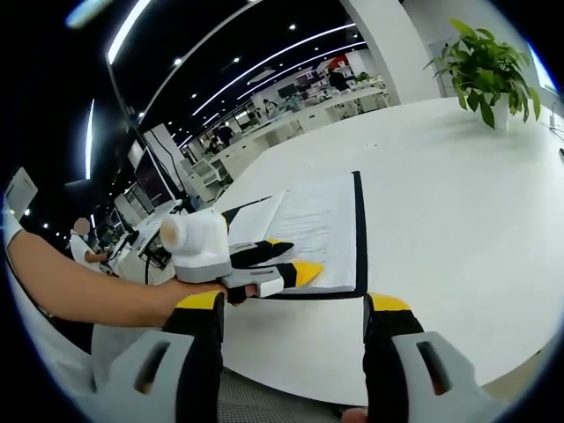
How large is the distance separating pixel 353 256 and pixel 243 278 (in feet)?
0.488

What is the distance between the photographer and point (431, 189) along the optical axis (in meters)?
0.262

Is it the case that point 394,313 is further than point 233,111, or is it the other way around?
point 233,111

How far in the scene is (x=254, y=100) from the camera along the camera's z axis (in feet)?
17.248

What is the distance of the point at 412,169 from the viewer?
1.081 ft

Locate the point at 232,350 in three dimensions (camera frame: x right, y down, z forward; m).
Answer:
(-0.083, 0.196, 0.209)

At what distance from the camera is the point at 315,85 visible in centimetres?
409.9

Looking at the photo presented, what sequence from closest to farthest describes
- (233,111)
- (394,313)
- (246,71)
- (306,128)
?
1. (394,313)
2. (306,128)
3. (246,71)
4. (233,111)

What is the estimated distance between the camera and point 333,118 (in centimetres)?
248.6

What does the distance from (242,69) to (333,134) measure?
5.009m

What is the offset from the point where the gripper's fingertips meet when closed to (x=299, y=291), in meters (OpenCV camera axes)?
(0.010, 0.044, 0.118)

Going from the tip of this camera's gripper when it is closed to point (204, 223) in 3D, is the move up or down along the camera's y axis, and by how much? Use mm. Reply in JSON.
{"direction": "up", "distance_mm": 54}

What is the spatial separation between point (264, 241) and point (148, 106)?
13.740 ft

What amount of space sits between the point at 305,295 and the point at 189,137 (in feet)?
20.474

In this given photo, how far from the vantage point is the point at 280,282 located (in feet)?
0.684

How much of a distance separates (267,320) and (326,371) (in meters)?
0.115

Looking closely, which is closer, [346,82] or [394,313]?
[394,313]

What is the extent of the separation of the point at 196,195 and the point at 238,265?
4024 millimetres

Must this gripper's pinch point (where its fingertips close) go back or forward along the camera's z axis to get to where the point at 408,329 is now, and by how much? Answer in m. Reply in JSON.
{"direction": "back", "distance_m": 0.043}

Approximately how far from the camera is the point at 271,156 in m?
0.998

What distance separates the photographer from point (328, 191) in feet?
1.337

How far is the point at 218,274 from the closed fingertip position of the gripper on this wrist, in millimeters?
99

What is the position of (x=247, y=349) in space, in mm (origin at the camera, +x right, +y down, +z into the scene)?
(-58, 185, 203)

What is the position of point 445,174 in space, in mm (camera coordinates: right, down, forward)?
(308, -80, 264)

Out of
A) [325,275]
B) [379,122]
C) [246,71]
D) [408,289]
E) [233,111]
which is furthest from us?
[233,111]

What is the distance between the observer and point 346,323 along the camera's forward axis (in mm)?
180

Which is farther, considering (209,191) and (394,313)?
(209,191)
